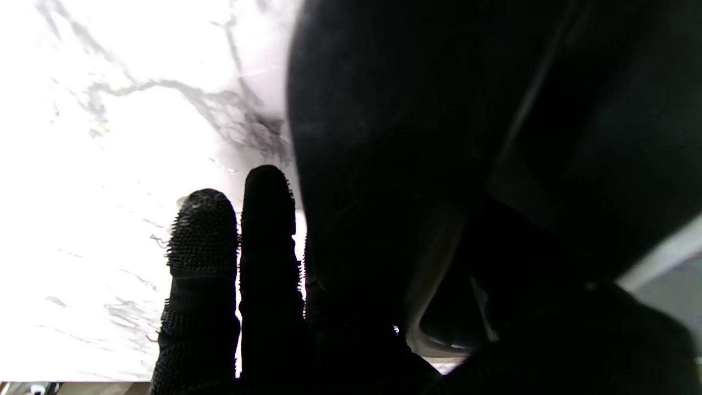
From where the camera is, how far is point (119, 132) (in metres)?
0.114

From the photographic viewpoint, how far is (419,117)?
9.6cm

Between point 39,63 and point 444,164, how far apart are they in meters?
0.137

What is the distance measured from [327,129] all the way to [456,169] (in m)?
0.047

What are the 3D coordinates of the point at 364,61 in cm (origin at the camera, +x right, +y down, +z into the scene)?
(0.6, -4.0, 8.5)

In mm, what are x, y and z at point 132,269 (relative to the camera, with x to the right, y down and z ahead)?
(-137, 45, 193)

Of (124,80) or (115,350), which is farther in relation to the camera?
(115,350)

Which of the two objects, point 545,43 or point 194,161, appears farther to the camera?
point 194,161

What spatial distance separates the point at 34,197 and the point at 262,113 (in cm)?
12.4

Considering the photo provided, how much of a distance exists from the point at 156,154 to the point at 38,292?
19.2 cm

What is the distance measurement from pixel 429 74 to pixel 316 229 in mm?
74

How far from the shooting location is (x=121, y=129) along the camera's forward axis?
11.3 centimetres

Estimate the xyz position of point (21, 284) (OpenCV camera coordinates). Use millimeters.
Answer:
(-226, 59, 205)

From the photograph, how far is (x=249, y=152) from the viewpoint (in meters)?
0.123

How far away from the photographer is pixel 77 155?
0.122 metres

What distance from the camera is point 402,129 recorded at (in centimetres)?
10.0

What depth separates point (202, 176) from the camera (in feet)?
0.434

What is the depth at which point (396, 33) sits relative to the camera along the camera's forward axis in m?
0.080

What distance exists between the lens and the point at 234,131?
11.5 cm

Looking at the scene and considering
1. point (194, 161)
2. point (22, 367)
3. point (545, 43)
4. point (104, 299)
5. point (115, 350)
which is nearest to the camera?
point (545, 43)

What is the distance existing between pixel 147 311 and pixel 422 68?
27.6 cm

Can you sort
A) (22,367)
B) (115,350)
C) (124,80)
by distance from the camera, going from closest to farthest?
1. (124,80)
2. (115,350)
3. (22,367)
